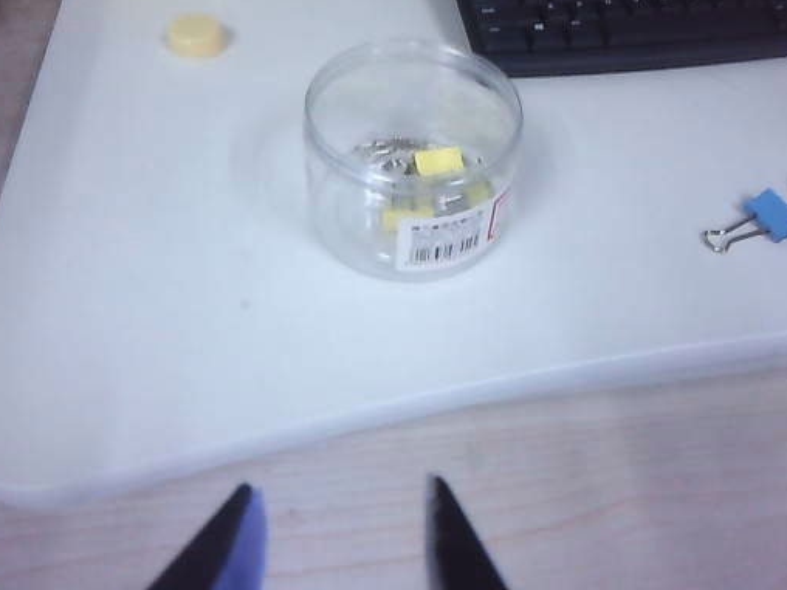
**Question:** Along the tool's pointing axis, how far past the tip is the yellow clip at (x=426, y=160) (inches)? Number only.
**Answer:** 10.6

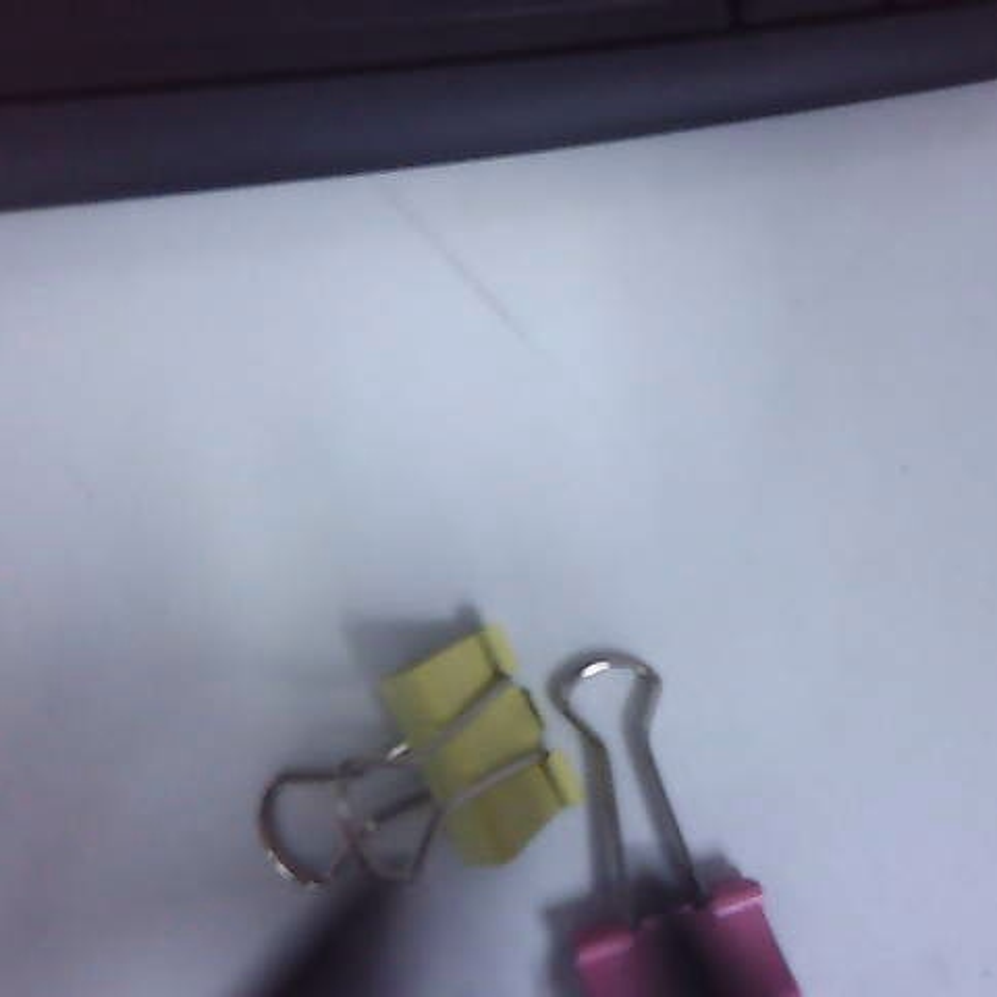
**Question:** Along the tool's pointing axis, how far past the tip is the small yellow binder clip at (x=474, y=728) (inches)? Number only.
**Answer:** 0.8

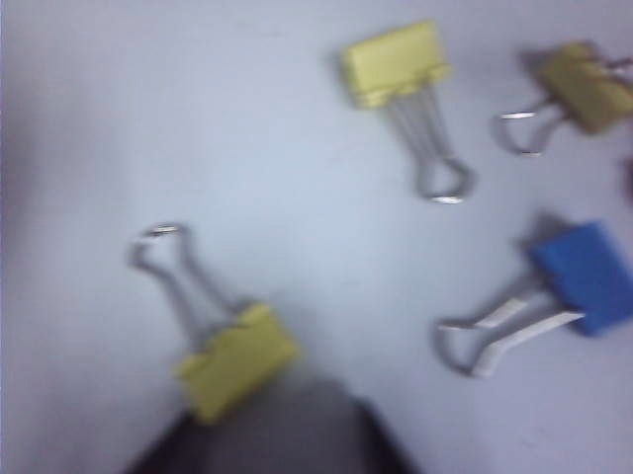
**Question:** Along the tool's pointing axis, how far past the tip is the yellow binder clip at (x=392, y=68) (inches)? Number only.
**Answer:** 2.1

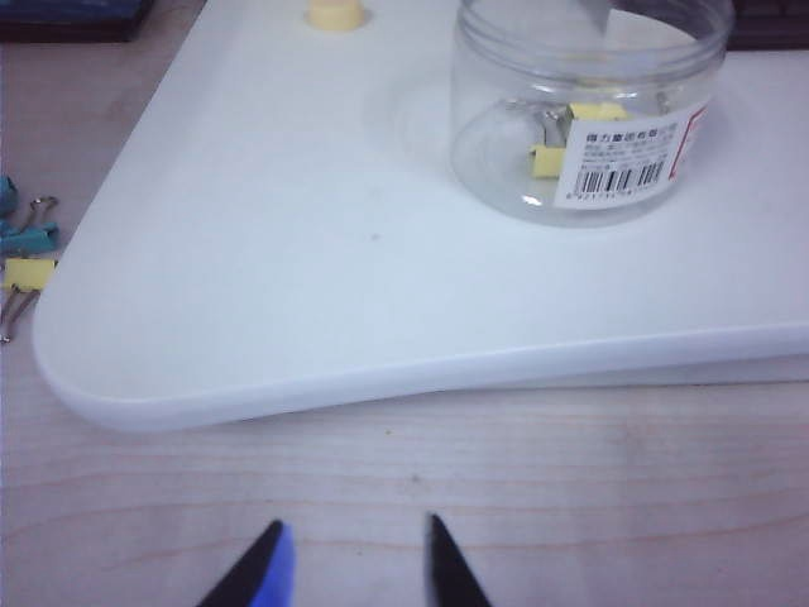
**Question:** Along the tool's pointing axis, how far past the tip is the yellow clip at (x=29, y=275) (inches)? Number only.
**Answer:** 7.4

